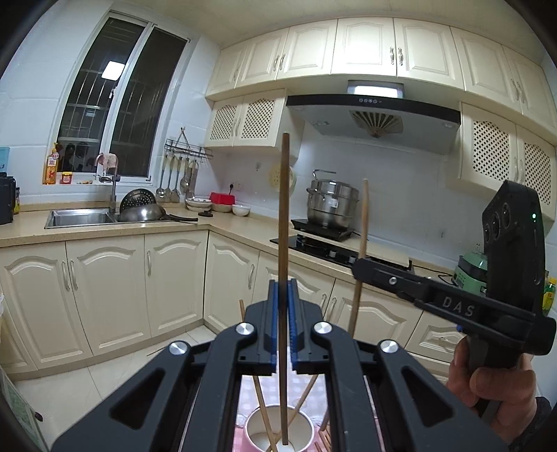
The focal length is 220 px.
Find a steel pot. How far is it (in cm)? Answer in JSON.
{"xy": [331, 200], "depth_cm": 105.3}
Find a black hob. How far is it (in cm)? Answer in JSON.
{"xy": [327, 251], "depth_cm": 102.6}
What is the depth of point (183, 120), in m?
1.41
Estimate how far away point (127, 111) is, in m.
1.06
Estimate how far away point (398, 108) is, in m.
0.72
